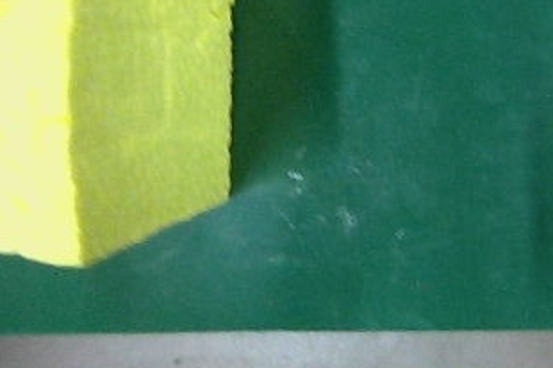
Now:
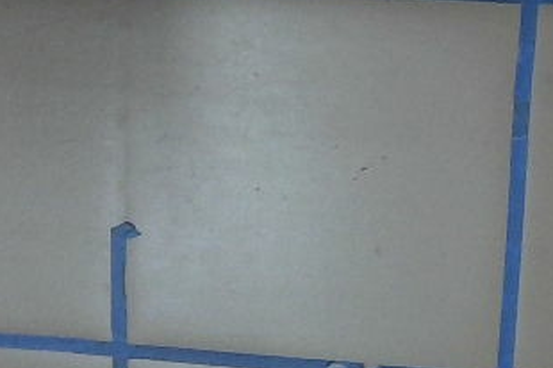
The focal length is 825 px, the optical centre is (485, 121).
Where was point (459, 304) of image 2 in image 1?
out of view
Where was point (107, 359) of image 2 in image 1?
out of view
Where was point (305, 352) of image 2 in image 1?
out of view
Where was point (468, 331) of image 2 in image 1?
out of view
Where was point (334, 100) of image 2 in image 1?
out of view
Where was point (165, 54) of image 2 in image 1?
out of view
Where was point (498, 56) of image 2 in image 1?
out of view
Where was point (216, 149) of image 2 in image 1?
out of view
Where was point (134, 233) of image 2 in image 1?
out of view
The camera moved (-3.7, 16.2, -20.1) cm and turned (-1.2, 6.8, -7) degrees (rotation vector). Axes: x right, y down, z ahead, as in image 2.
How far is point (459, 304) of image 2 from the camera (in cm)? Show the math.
Match in image 1: out of view, so can't triangulate
Depth by eye: about 51.3 cm
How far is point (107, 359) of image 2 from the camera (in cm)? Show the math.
Match in image 1: out of view, so can't triangulate
Depth by eye: about 53.3 cm
